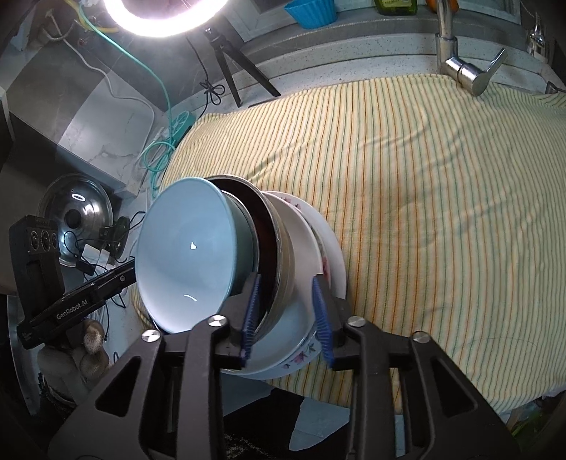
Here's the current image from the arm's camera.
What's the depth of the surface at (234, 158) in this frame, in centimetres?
32.4
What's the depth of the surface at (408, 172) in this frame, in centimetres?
19.5
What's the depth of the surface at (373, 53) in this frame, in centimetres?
30.7
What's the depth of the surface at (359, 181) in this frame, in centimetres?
21.8
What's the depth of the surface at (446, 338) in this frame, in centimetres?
13.4
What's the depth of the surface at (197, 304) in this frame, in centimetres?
12.7
